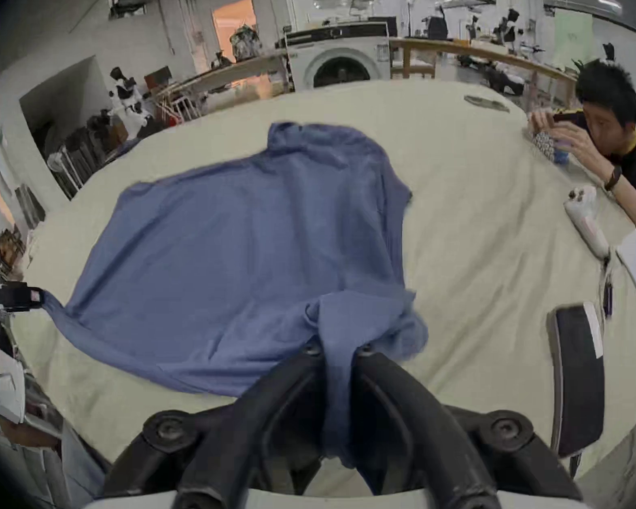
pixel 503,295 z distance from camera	18.5 centimetres
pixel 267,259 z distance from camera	28.0 centimetres
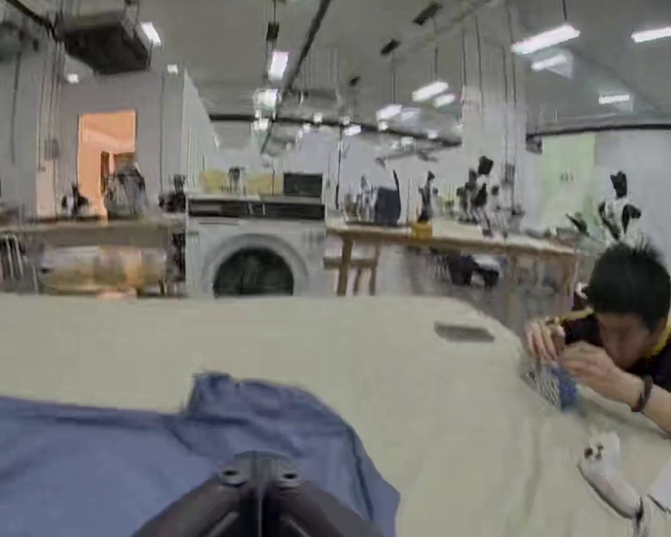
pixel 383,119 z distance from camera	849.6 centimetres
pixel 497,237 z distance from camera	202.6 centimetres
